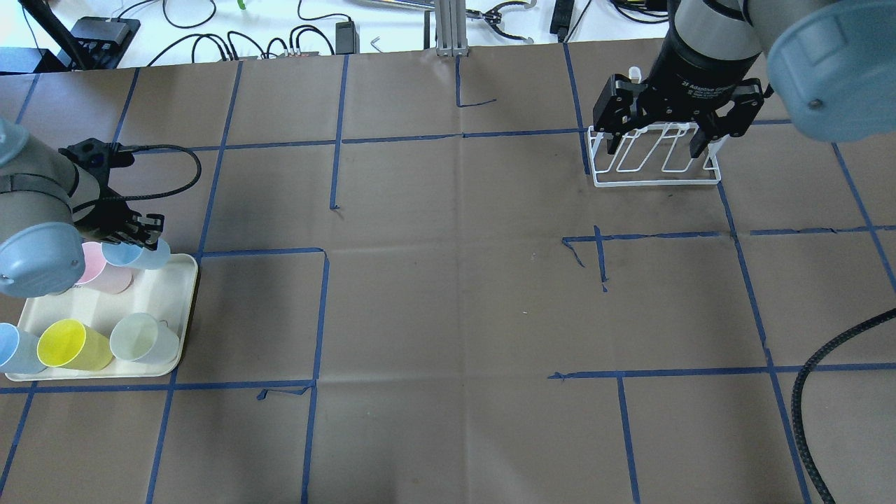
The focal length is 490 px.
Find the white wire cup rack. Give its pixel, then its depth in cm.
(655, 155), 93.7 cm
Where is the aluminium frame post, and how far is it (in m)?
(451, 39), 1.029 m
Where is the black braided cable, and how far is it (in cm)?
(798, 396), 32.5 cm
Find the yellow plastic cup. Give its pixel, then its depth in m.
(65, 342), 0.802 m
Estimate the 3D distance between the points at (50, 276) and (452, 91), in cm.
77.0
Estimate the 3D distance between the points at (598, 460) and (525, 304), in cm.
26.0
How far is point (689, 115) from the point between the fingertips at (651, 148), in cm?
8.7
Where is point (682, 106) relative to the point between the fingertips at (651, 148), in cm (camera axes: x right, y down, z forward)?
-2.2, -1.2, -12.0
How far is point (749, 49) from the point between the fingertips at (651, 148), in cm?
18.8
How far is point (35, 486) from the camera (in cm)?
75.0
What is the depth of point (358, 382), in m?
0.794
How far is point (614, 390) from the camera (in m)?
0.765
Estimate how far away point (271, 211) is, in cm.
94.0
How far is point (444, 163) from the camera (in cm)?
95.7
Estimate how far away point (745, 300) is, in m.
0.814
